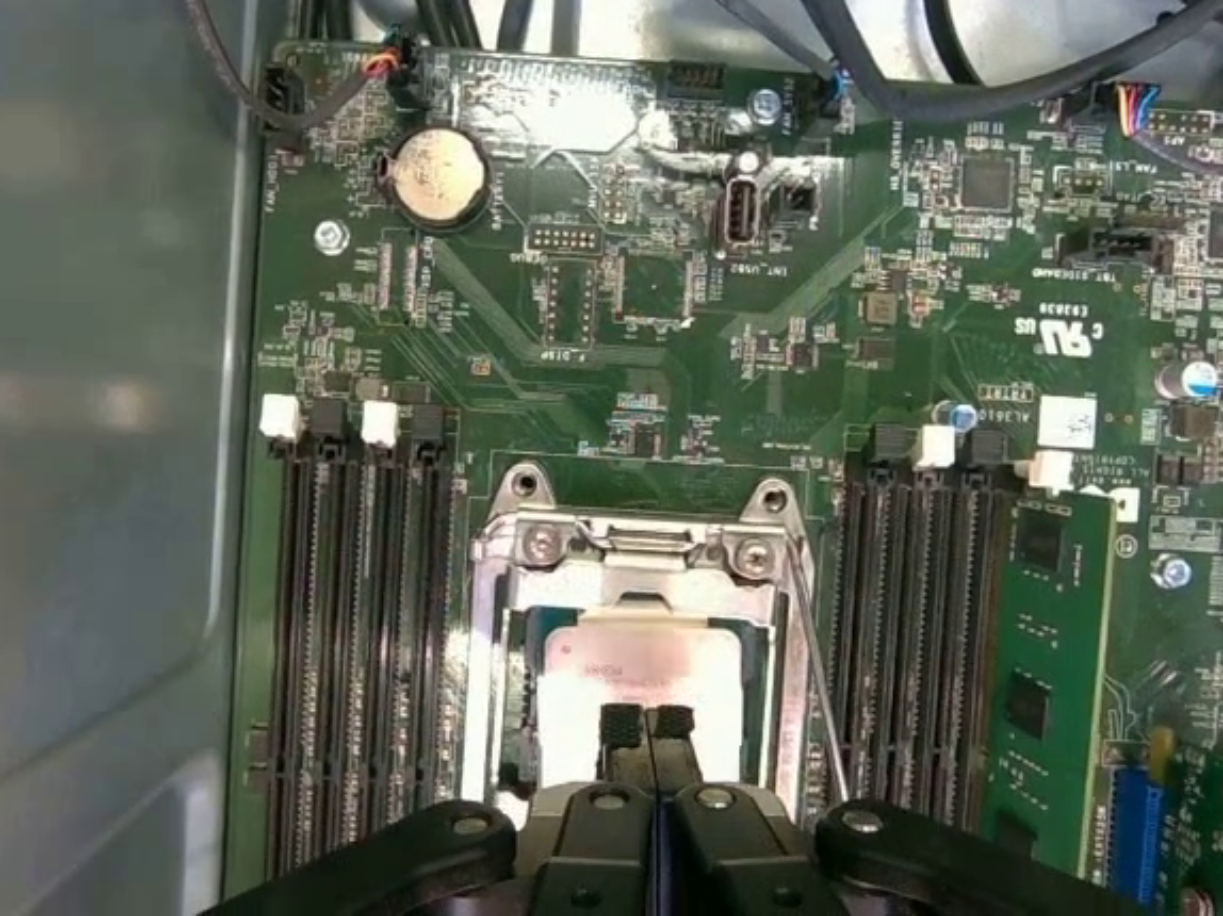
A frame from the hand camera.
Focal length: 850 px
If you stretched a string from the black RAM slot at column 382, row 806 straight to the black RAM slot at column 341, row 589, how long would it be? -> I get 1.9 in.
